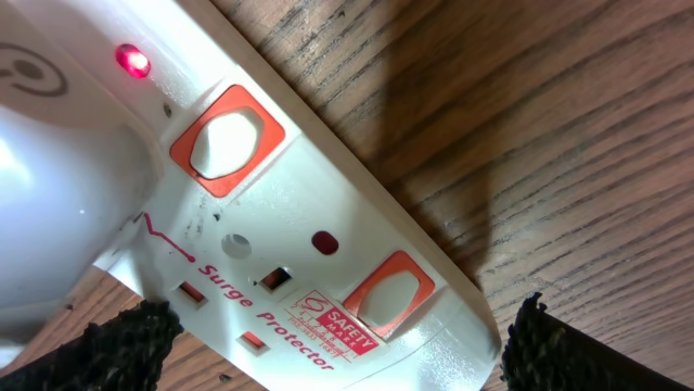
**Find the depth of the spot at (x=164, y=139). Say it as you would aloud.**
seven centimetres

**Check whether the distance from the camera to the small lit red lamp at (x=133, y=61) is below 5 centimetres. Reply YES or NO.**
NO

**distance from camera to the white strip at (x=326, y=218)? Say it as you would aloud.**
eight centimetres

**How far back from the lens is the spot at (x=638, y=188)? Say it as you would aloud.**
nine centimetres

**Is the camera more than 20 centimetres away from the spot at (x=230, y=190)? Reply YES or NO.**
NO

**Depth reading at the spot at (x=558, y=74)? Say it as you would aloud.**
eight centimetres

